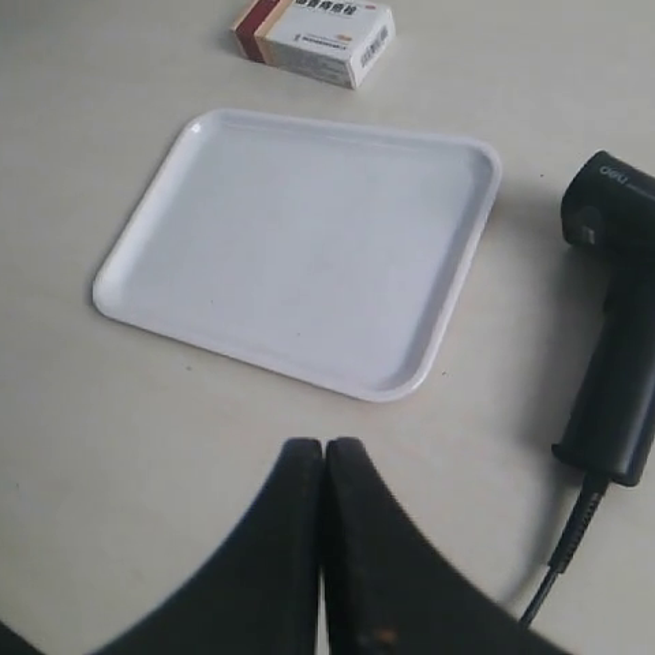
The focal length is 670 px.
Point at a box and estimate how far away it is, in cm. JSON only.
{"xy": [324, 40], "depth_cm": 51.9}
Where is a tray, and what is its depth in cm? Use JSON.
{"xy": [299, 249], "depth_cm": 46.4}
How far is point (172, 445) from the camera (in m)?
0.426
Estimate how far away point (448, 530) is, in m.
0.352
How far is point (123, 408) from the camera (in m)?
0.450
